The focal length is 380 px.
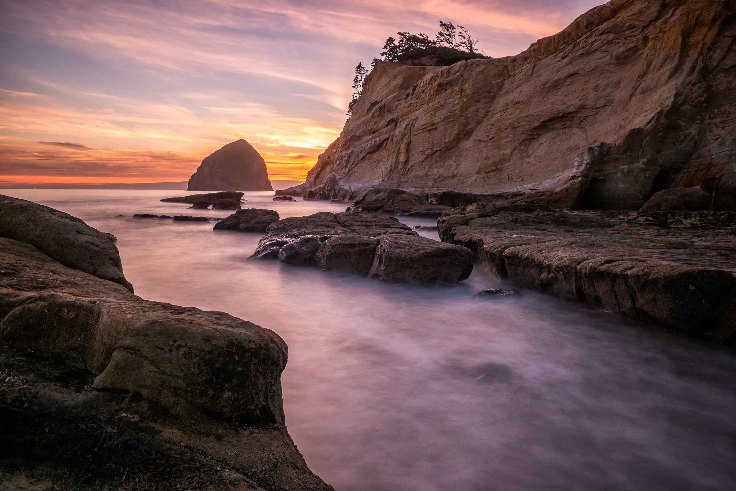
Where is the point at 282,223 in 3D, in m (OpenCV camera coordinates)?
(-1.76, -0.46, 7.89)

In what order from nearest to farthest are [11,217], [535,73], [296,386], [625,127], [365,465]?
1. [365,465]
2. [296,386]
3. [11,217]
4. [625,127]
5. [535,73]

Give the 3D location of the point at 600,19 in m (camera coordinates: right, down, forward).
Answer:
(9.21, -8.94, 15.15)

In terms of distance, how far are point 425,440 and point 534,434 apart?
58cm

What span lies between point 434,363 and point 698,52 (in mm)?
14272

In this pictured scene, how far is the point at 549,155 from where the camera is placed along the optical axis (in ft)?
54.0

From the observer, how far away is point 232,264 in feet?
21.0

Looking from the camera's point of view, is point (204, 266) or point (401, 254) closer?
point (401, 254)

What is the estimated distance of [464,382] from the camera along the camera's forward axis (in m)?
2.53

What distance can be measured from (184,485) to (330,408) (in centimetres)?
124

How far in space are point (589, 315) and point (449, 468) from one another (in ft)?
8.20

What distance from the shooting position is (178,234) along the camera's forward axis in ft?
33.5

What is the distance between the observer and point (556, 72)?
54.2 feet

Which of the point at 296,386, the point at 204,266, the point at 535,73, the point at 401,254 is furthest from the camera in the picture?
the point at 535,73

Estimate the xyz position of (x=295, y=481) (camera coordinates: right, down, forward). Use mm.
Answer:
(-238, 775, 1255)

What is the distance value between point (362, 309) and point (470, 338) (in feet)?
4.14

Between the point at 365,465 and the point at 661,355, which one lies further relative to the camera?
the point at 661,355

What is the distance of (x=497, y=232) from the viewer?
595 centimetres

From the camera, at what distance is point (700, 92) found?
35.4 feet

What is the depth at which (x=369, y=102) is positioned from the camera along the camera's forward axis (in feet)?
104

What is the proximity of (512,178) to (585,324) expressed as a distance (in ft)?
50.4

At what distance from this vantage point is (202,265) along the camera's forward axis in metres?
6.38
